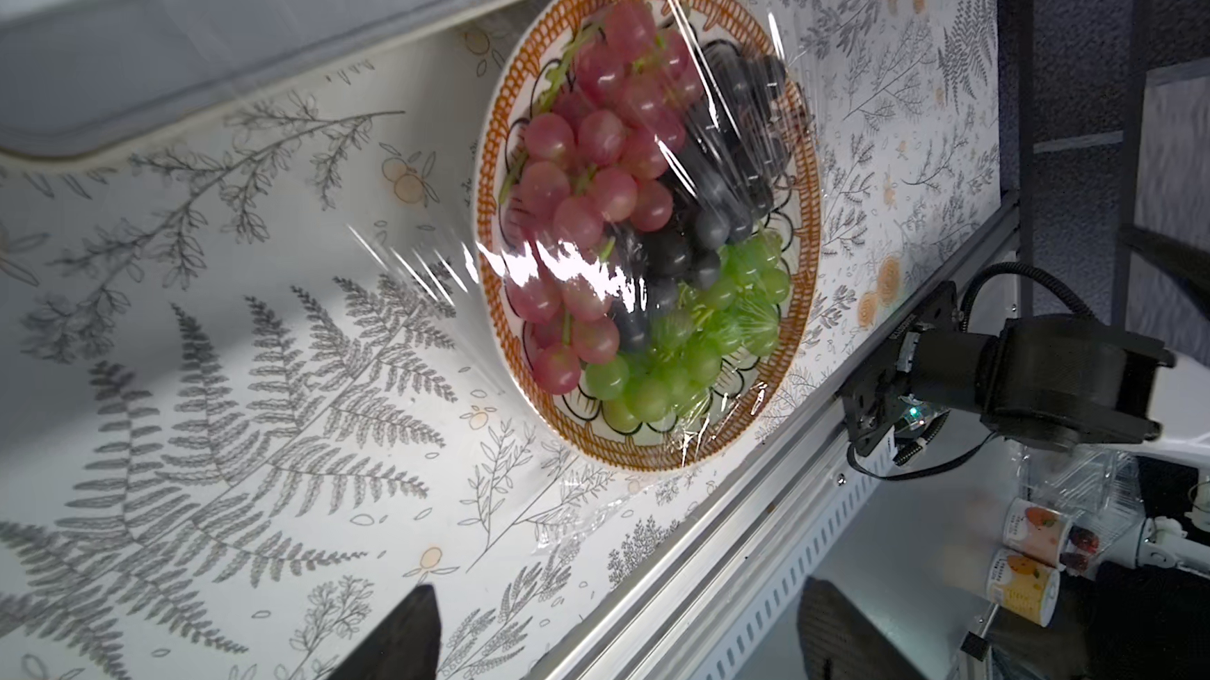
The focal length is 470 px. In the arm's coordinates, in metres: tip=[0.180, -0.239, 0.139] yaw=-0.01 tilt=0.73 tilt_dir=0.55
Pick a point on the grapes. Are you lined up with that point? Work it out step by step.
Grapes: pixel (593, 138)
Going straight down, the gripper lands at: (435, 441)
Gap right in the picture ≈ 0.048 m
Gap up in the picture ≈ 0.109 m
Picture right, in the arm's axes = (cos(yaw), sin(yaw)) = (cos(-0.01), sin(-0.01)) = (1.000, -0.010)
Picture up, in the arm's axes = (-sin(yaw), cos(yaw)) = (0.010, 1.000)
Move = gap right × picture right + gap up × picture up = 0.048 × (1.000, -0.010) + 0.109 × (0.010, 1.000) = (0.049, 0.109) m
Target = tip + move = (0.180, -0.239) + (0.049, 0.109) = (0.229, -0.130) m
Distance to move = √(0.049² + 0.109²) = 0.120 m
Lined up (within 0.02 m)? 0.120 ≥ 0.02, so no
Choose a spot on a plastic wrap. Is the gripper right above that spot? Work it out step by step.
Plastic wrap: pixel (577, 275)
Going straight down, the gripper lands at: (435, 441)
Gap right in the picture ≈ 0.040 m
Gap up in the picture ≈ 0.062 m
Picture right, in the arm's axes = (cos(yaw), sin(yaw)) = (cos(-0.01), sin(-0.01)) = (1.000, -0.010)
Picture up, in the arm's axes = (-sin(yaw), cos(yaw)) = (0.010, 1.000)
Move = gap right × picture right + gap up × picture up = 0.040 × (1.000, -0.010) + 0.062 × (0.010, 1.000) = (0.041, 0.062) m
Target = tip + move = (0.180, -0.239) + (0.041, 0.062) = (0.221, -0.177) m
Distance to move = √(0.041² + 0.062²) = 0.074 m
Lined up (within 0.02 m)? 0.074 ≥ 0.02, so no
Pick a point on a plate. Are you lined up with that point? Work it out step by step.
Plate: pixel (805, 211)
Going straight down, the gripper lands at: (435, 441)
Gap right in the picture ≈ 0.199 m
Gap up in the picture ≈ 0.098 m
Picture right, in the arm's axes = (cos(yaw), sin(yaw)) = (cos(-0.01), sin(-0.01)) = (1.000, -0.010)
Picture up, in the arm's axes = (-sin(yaw), cos(yaw)) = (0.010, 1.000)
Move = gap right × picture right + gap up × picture up = 0.199 × (1.000, -0.010) + 0.098 × (0.010, 1.000) = (0.200, 0.096) m
Target = tip + move = (0.180, -0.239) + (0.200, 0.096) = (0.380, -0.143) m
Distance to move = √(0.200² + 0.096²) = 0.222 m
Lined up (within 0.02 m)? 0.222 ≥ 0.02, so no
